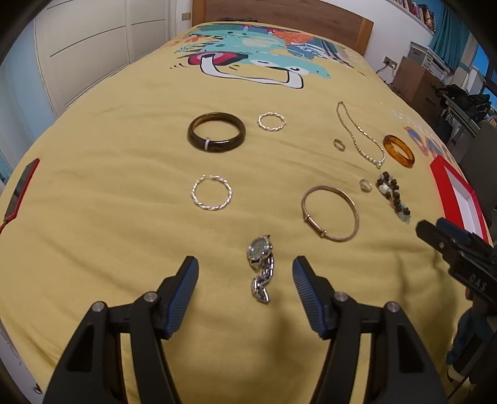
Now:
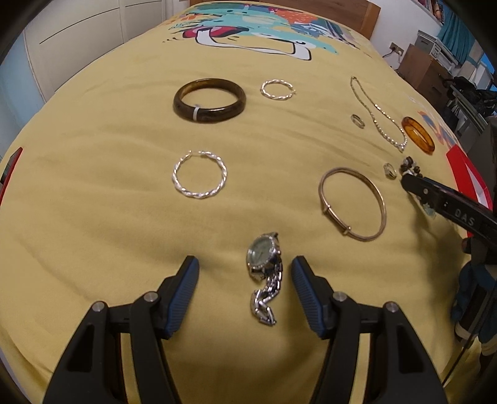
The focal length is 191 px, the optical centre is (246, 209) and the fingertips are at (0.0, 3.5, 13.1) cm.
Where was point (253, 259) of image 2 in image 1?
[252, 253]
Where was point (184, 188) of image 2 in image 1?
[201, 203]
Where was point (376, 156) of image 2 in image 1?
[353, 174]
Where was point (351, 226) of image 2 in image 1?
[327, 230]
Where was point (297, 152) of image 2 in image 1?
[285, 176]
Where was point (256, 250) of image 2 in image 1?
[254, 247]
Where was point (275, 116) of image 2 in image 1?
[269, 146]
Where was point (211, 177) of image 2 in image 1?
[220, 195]
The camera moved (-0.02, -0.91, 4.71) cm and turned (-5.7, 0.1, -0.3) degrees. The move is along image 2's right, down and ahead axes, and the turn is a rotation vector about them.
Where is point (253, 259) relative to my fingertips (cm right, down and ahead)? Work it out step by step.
Match in image 1: (252, 253)
Lens distortion: small
Without the rotation = (252, 253) rotated by (5.7, -0.1, 0.3) degrees = (251, 233)
Disparity in y = 233 - 259 = -26 px
Pixels from centre = 233 - 209 = 24 px
Depth = (focal length × move down - pixels from centre × move ahead) / disparity = (191 × (-0.91) - 24 × 4.71) / (-26) = (-173.81 - 113.04) / (-26) = -286.85 / (-26) = 11.0 cm
Right of the camera = (x - centre x) × depth / focal length = (253 - 246) × 11.0 / 191 = 0.4 cm
Down from the camera = (y - centre y) × depth / focal length = (259 - 209) × 11.0 / 191 = 2.9 cm
Offset = (right, down, depth) - fingertips = (0.4, 2.9, 11.0) - (0.0, 3.5, 13.1) = (0.4, -0.6, -2.1) cm
Between the fingers? maybe
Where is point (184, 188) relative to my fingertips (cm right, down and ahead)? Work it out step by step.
Match in image 1: (201, 203)
Lens distortion: small
Without the rotation = (201, 203) rotated by (5.7, -0.1, 0.3) degrees = (200, 184)
Disparity in x = 200 - 184 = 16 px
Pixels from centre = 200 - 246 = -46 px
Depth = (focal length × move right - pixels from centre × move ahead) / disparity = (191 × (-0.02) - (-46) × 4.71) / 16 = (-3.82 - (-216.66)) / 16 = 212.84 / 16 = 13.3 cm
Right of the camera ≈ -4.5 cm
Down from the camera ≈ -1.5 cm
Offset = (right, down, depth) - fingertips = (-4.5, -1.5, 13.3) - (0.0, 3.5, 13.1) = (-4.5, -5.0, 0.2) cm
Between the fingers? no
